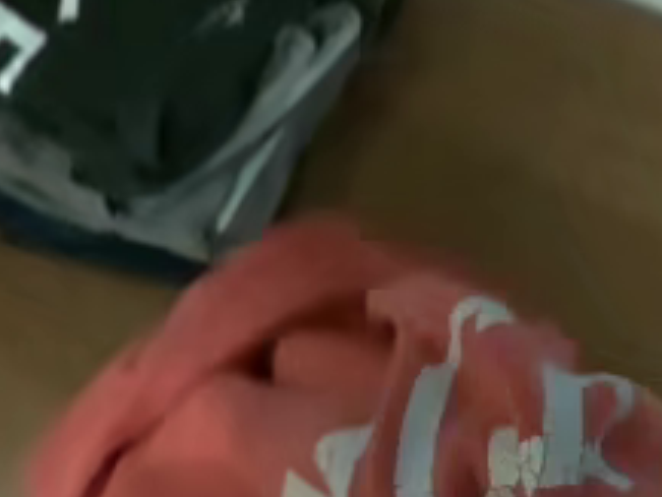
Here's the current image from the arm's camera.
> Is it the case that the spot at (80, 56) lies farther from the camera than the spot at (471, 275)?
yes
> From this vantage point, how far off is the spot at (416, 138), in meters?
about 0.659 m
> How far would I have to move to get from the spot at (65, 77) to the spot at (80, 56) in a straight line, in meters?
about 0.018 m
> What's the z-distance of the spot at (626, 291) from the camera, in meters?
about 0.554 m
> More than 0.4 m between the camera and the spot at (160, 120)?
yes
